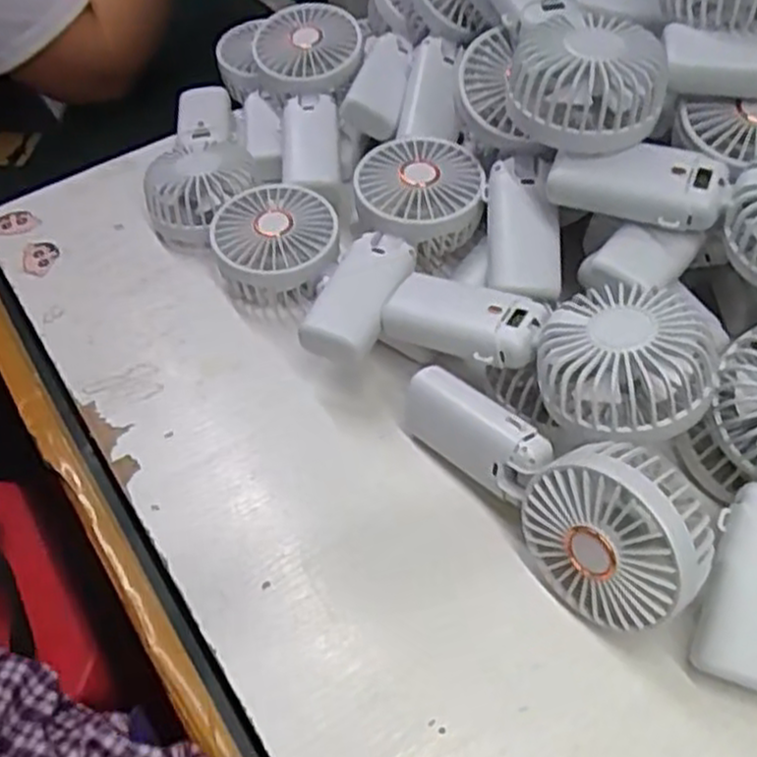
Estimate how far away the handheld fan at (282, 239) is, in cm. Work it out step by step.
Opposite edges: (210, 246), (340, 246)
Actual size ≈ 9.5 cm
Apparent size = 340 − 210 = 130 px
Focal length ≈ 780 px
Distance = focal length × actual size / apparent size = 780 × 9.5 / 130 = 57.0 cm
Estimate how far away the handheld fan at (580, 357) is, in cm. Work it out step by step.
Opposite edges: (384, 332), (718, 342)
Actual size ≈ 18.0 cm
Apparent size = √((718 − 384)² + (342 − 332)²) = 334 px
Distance = focal length × actual size / apparent size = 780 × 18.0 / 334 = 42.0 cm
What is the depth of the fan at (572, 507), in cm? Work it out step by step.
Opposite edges: (429, 366), (660, 623)
Actual size ≈ 17.8 cm
Apparent size = √((660 − 429)² + (623 − 366)²) = 346 px
Distance = focal length × actual size / apparent size = 780 × 17.8 / 346 = 40.1 cm
